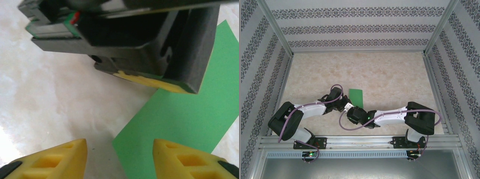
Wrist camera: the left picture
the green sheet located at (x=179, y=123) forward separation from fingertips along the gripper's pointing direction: 4.3 cm
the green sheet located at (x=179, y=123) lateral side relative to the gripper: Right
